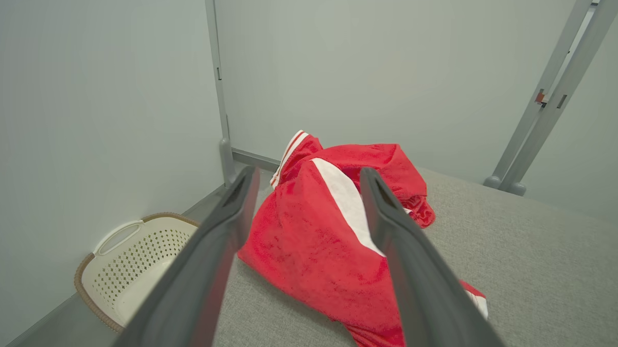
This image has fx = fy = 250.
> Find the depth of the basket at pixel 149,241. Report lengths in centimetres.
62.7 centimetres.
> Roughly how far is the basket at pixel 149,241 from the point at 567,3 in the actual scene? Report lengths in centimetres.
111.9 centimetres.
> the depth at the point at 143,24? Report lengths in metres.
0.466 metres.
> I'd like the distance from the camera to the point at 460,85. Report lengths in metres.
0.667 metres.
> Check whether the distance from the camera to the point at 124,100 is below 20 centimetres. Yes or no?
No.
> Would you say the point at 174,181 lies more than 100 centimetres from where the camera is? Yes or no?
No.
